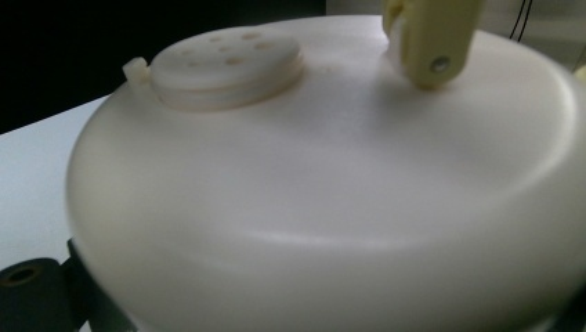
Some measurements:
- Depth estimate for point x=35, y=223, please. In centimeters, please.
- 19.5 centimeters
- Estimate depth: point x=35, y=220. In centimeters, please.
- 19.7 centimeters
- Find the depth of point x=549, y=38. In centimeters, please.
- 99.7 centimeters
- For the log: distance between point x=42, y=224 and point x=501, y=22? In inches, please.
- 52.9 inches
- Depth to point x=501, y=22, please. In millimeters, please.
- 1040 millimeters
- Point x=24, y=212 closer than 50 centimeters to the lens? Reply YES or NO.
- YES
